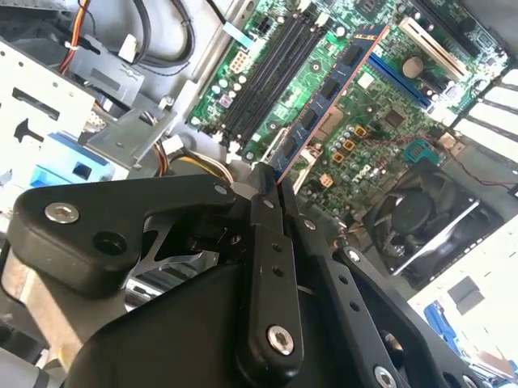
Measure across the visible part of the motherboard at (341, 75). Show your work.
True size ≈ 23.6 cm
Endpoints: (251, 15), (436, 138)
Apparent size = √((436 - 251)² + (138 - 15)²) = 222 px
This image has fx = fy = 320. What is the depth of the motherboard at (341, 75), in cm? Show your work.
Depth = focal length × true size / apparent size = 320 × 23.6 / 222 = 34.0 cm
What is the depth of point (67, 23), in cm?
29.4
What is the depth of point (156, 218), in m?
0.086
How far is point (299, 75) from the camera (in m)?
0.330
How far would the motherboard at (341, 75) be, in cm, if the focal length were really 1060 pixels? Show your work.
Depth = focal length × true size / apparent size = 1060 × 23.6 / 222 = 112.7 cm
